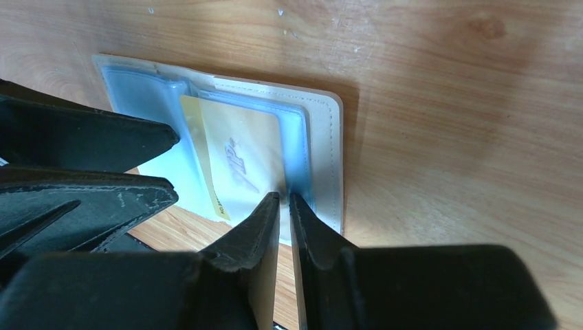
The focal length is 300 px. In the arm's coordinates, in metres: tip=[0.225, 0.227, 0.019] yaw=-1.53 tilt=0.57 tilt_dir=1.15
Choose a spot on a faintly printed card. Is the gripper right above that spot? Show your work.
Faintly printed card: pixel (241, 139)
Spot straight below the gripper: (285, 188)
Gap right in the picture ≈ -0.019 m
Gap up in the picture ≈ 0.029 m
Picture right, in the arm's axes = (cos(yaw), sin(yaw)) = (cos(-1.53), sin(-1.53)) = (0.041, -0.999)
Picture up, in the arm's axes = (-sin(yaw), cos(yaw)) = (0.999, 0.041)
Move = gap right × picture right + gap up × picture up = -0.019 × (0.041, -0.999) + 0.029 × (0.999, 0.041) = (0.028, 0.020) m
Goal = tip + move = (0.225, 0.227) + (0.028, 0.020) = (0.253, 0.247) m
Distance to move = √(0.028² + 0.020²) = 0.034 m
Lined up (within 0.02 m)? 0.034 ≥ 0.02, so no
